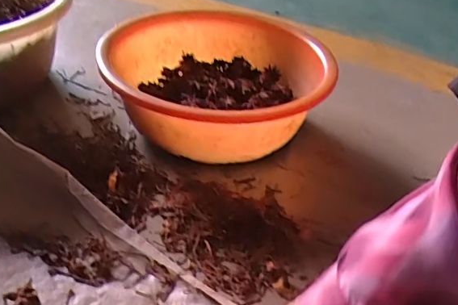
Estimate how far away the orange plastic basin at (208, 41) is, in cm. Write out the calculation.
Opposite edges: (98, 71), (338, 71)
True size ≈ 36.5 cm
Size in pixels = 338 − 98 = 240 px
Focal length ≈ 460 px
Depth = focal length × true size / size in pixels = 460 × 36.5 / 240 = 70.0 cm
